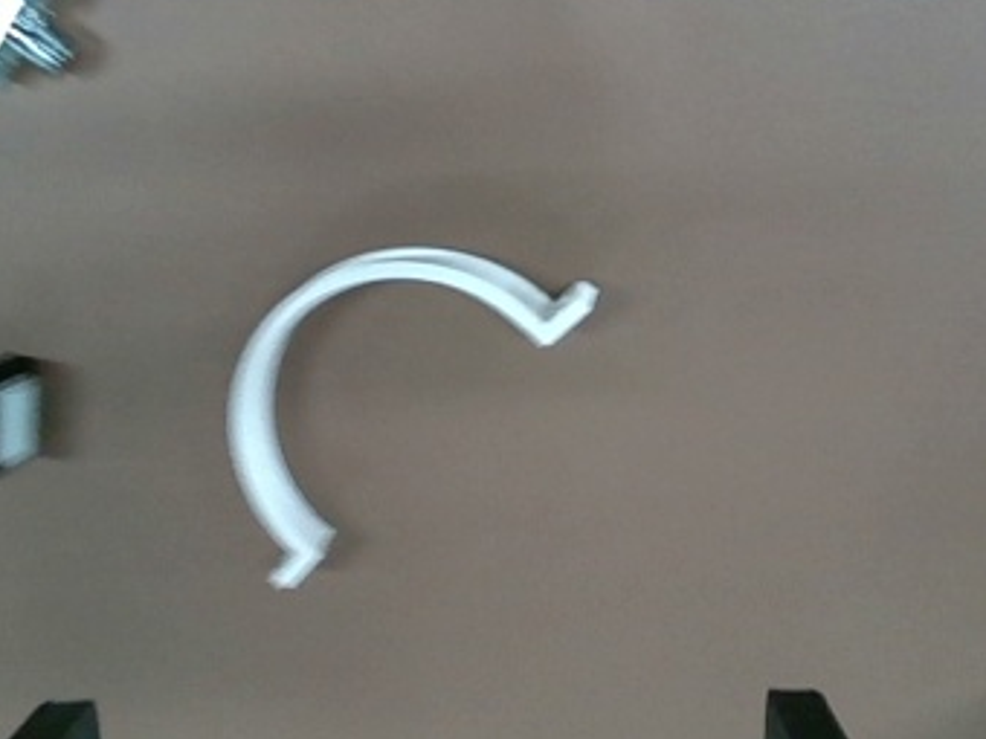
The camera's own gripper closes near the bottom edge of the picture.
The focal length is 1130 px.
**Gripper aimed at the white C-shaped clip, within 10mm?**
No.

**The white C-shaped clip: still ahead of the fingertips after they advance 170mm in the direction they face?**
Yes.

